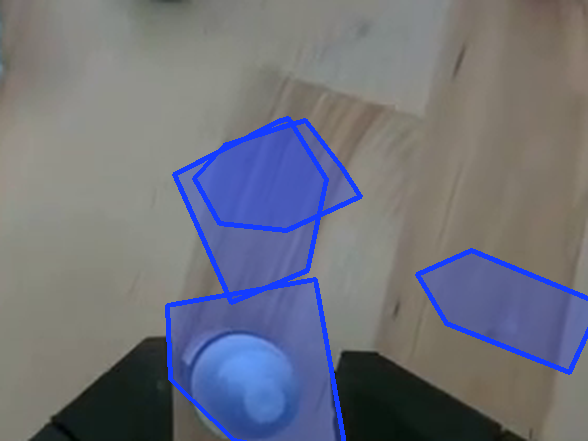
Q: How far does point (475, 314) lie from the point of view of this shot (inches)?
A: 6.2 inches.
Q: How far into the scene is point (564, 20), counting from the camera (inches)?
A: Looks like 6.8 inches.
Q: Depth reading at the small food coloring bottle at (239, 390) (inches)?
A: Its depth is about 4.0 inches.
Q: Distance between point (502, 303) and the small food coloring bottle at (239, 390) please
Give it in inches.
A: About 3.2 inches apart.
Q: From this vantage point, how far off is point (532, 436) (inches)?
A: I'd say 6.2 inches.
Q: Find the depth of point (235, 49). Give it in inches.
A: I'd estimate 6.0 inches.
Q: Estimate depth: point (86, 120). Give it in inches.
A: Around 5.6 inches.
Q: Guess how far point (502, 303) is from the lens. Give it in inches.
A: About 6.3 inches.
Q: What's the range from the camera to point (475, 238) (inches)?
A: Approximately 6.3 inches.
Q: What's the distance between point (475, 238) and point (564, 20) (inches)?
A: Around 2.3 inches.
